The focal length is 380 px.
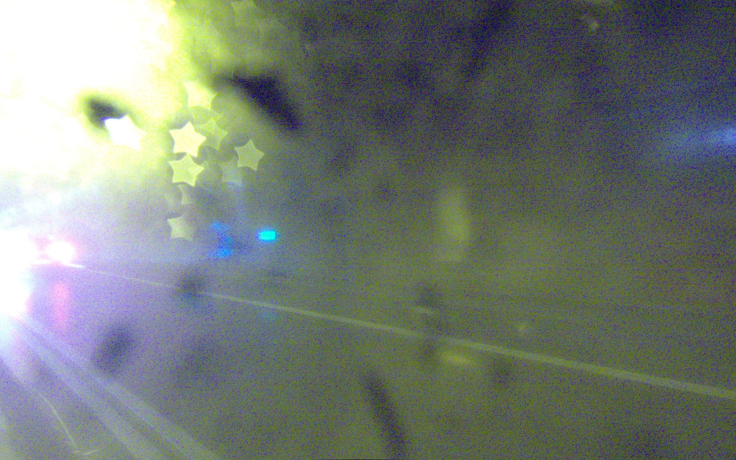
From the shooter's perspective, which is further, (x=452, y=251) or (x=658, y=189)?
(x=452, y=251)

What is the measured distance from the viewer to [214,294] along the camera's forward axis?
31.2ft

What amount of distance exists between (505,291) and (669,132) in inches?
163

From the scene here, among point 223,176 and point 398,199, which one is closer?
point 398,199

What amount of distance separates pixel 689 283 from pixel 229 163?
590 inches

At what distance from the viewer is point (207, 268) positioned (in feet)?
50.7

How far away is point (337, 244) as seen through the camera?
12.5m

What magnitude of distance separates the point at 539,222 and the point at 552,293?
1529 mm

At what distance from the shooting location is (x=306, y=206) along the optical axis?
44.4ft

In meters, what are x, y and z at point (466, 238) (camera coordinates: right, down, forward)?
(2.60, 0.23, 9.52)

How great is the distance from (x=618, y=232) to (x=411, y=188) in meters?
4.95

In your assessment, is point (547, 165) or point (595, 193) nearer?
point (595, 193)

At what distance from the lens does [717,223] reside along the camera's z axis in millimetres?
6517

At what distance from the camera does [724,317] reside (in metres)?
6.19

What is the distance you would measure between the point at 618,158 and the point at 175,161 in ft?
57.3

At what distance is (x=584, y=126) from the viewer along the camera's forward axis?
25.2 feet

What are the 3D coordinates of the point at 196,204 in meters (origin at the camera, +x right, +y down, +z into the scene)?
(-8.28, -1.16, 19.04)

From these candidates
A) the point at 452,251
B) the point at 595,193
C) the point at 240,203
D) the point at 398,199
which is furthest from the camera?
the point at 240,203

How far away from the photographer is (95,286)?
1254 centimetres

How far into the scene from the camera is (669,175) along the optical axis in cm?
690

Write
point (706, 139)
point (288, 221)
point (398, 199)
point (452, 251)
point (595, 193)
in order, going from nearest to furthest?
point (706, 139), point (595, 193), point (452, 251), point (398, 199), point (288, 221)

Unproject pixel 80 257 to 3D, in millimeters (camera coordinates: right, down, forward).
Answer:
(-9149, 891, 12417)

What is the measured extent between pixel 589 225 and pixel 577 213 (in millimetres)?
325
